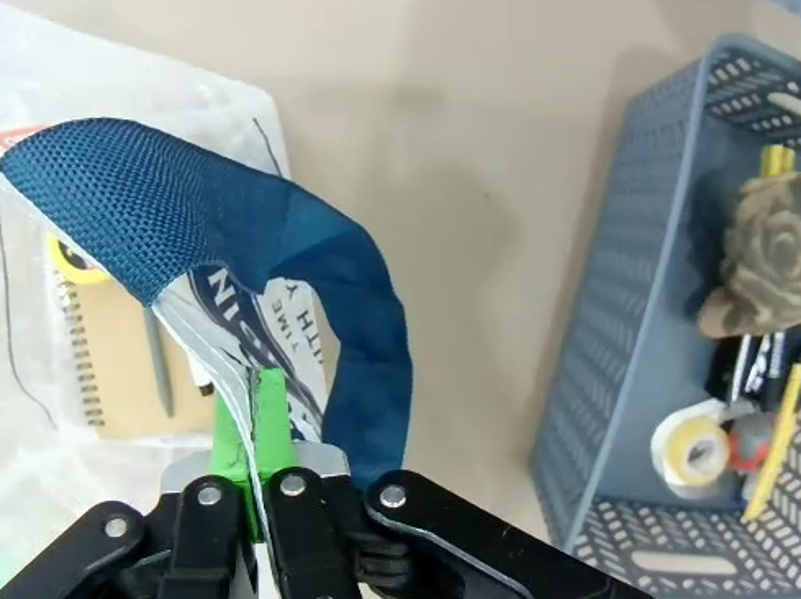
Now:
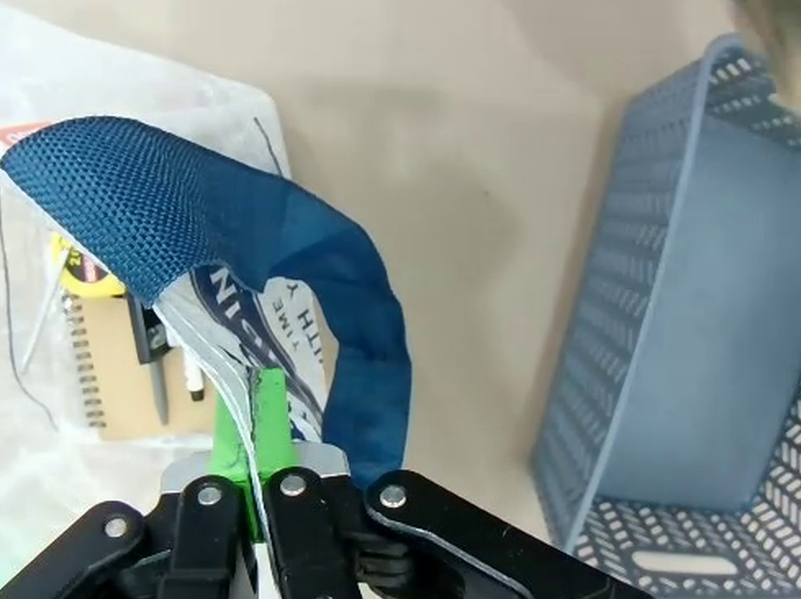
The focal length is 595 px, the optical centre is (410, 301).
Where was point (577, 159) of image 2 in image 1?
[578, 160]
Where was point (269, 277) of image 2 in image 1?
[269, 278]
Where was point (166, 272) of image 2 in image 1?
[164, 273]
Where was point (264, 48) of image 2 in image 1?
[266, 48]
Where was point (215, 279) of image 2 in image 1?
[213, 280]
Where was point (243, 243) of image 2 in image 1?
[242, 244]
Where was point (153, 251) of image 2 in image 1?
[151, 252]
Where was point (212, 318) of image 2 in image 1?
[210, 319]
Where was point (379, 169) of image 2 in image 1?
[380, 170]
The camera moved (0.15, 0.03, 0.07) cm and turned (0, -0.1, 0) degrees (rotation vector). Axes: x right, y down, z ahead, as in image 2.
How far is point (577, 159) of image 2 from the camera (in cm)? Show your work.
Same point in image 1: (578, 160)
Lens distortion: small
Corrected for the turn = (578, 160) rotated by (0, 0.1, 0) degrees = (579, 160)
Disparity in x = 579 - 577 = 2 px, too small to triangulate
Depth by eye ≈ 29.5 cm
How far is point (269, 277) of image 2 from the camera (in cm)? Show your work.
Same point in image 1: (269, 278)
Lens distortion: small
Corrected for the turn = (269, 278) rotated by (0, 0.1, 0) degrees = (270, 278)
Disparity in x = 270 - 269 = 1 px, too small to triangulate
Depth by eye ≈ 17.6 cm
